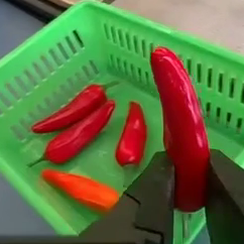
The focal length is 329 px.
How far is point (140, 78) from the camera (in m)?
0.231
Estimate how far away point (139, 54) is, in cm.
21.6
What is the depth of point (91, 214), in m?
0.187
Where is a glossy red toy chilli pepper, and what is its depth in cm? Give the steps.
Position in the image: (181, 129)
Edge pixels: (164, 131), (204, 124)
Span in pixels = √((204 − 164)² + (131 − 124)²) = 41 px
True span ≈ 1.2 cm
Depth = focal length × true span ÷ span in pixels = 329 × 1.2 ÷ 41 = 9.6 cm
